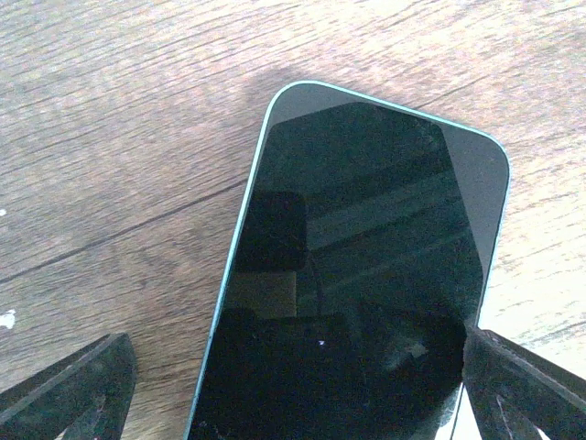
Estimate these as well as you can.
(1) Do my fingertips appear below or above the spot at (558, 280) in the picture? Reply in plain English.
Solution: In the picture, the fingertips are below the spot at (558, 280).
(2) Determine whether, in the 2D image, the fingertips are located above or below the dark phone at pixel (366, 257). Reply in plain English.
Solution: The fingertips appear below the dark phone at pixel (366, 257) in the 2D image.
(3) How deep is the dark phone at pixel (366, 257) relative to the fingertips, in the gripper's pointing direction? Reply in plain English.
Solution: Something like 0.014 metres.
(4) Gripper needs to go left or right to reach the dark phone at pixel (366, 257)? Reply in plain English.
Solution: Hmm, right.
